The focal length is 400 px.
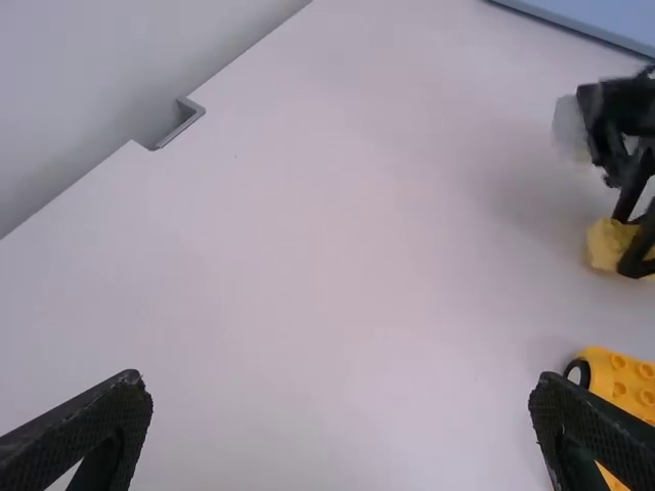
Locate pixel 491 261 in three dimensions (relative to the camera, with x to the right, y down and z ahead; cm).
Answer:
(11.6, 0.9, 29.8)

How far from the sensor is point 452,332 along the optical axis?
0.887 ft

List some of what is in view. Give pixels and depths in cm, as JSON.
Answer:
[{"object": "held yellow block", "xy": [609, 243], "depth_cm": 28.0}]

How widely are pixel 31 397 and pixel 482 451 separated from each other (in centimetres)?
27.9

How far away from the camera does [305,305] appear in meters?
0.279

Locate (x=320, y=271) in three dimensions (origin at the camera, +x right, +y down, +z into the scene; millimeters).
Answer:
(-11, 16, 292)

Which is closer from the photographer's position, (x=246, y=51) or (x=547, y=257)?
(x=547, y=257)

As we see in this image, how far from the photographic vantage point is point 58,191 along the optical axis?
349 mm

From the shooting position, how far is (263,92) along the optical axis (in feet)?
1.267

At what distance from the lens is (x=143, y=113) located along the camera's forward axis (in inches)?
15.00

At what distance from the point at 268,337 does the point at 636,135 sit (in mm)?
241

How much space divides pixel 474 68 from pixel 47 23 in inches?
14.58

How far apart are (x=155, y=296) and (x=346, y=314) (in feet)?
0.445

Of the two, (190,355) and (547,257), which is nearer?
(190,355)

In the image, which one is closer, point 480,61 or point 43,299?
point 43,299

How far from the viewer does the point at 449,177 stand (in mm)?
336

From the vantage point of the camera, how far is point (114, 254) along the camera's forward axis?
0.297 metres

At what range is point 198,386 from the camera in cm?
25.1
